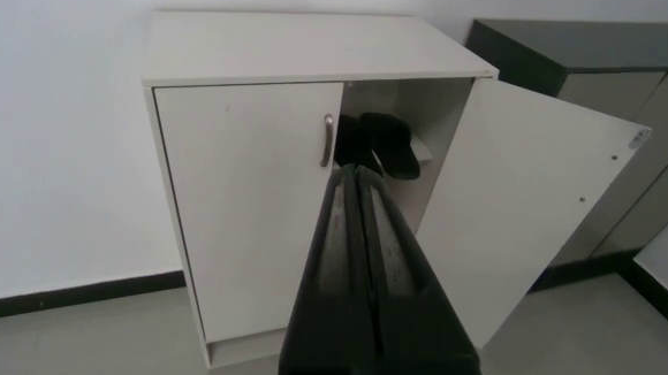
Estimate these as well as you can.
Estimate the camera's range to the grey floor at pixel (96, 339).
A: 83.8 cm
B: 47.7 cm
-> A
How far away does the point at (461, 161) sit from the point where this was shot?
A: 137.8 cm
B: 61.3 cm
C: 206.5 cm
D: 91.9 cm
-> B
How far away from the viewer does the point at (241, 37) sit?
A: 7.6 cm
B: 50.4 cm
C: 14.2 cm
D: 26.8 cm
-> B
